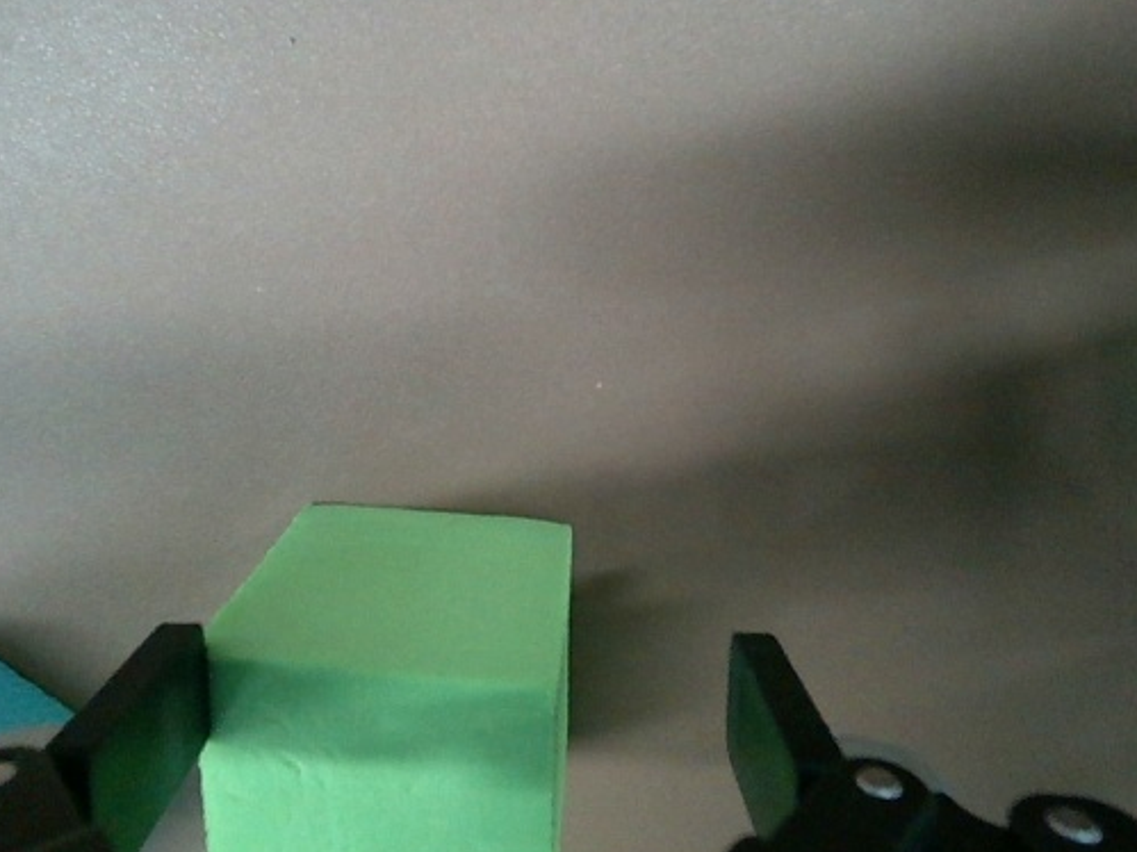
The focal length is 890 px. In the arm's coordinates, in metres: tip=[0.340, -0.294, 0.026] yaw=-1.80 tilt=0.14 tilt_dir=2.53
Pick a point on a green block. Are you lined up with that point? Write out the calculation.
Green block: at (393, 700)
Where the gripper would land: (471, 676)
Offset right in the image ≈ -0.009 m
Offset up in the image ≈ 0.012 m (measured parallel to the ground, though from here the point appears below the landing spot)
Image right, in the arm's axes = (cos(yaw), sin(yaw)) = (cos(-1.80), sin(-1.80)) = (-0.227, -0.974)
Image up, in the arm's axes = (-sin(yaw), cos(yaw)) = (0.974, -0.227)
Move = offset right × image right + offset up × image up = -0.009 × (-0.227, -0.974) + 0.012 × (0.974, -0.227) = (0.014, 0.006) m
New position = tip + move = (0.340, -0.294) + (0.014, 0.006) = (0.354, -0.288) m
Distance to move = √(0.014² + 0.006²) = 0.015 m
Lined up (within 0.02 m)? 0.015 < 0.02, so yes
